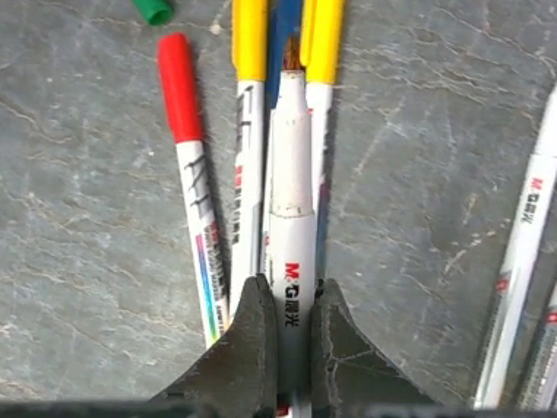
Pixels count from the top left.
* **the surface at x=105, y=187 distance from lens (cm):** 24.2
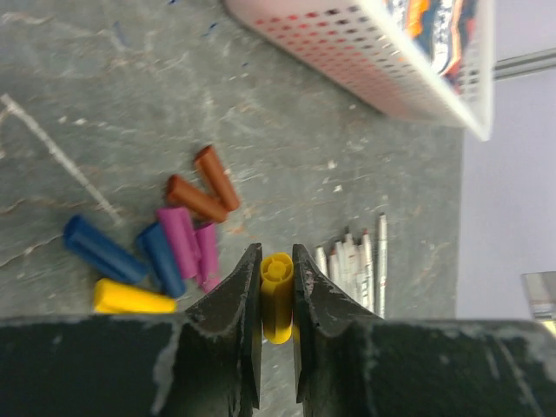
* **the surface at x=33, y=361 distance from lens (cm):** 3.2
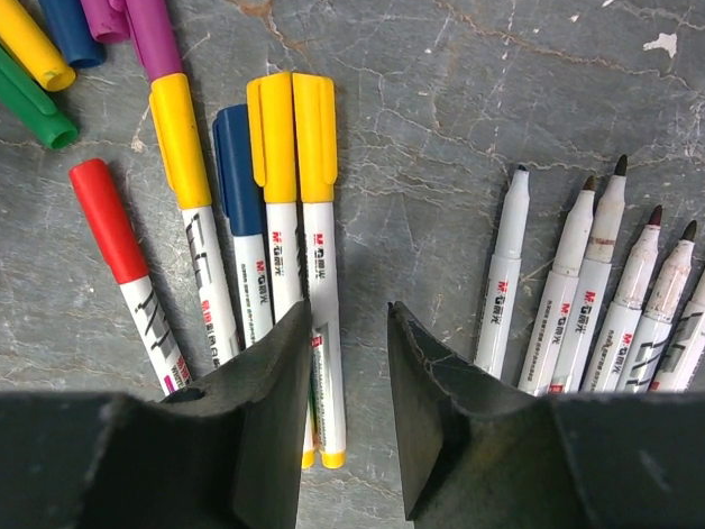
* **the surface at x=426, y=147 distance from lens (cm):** 14.9
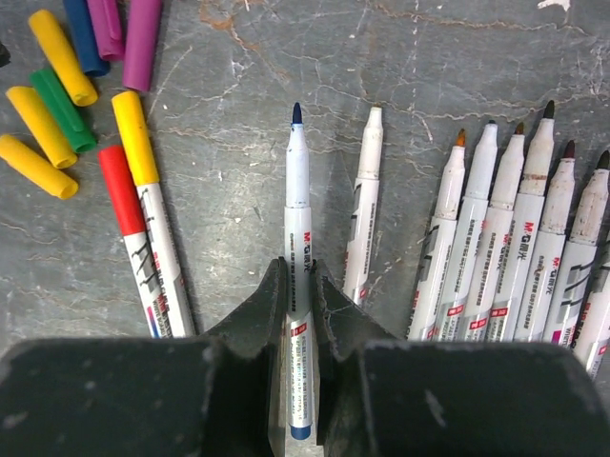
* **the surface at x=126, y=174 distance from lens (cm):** 17.4
